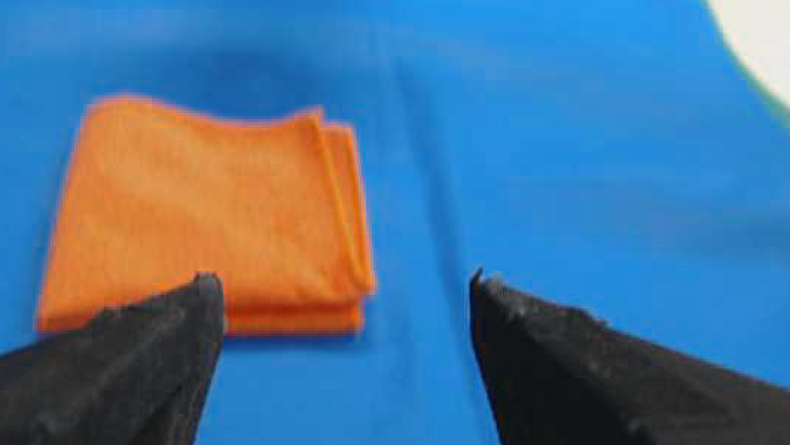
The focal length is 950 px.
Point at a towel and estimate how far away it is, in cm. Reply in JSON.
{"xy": [201, 213], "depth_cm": 45.7}
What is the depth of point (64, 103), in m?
0.549
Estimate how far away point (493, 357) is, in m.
0.149
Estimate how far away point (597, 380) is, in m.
0.106
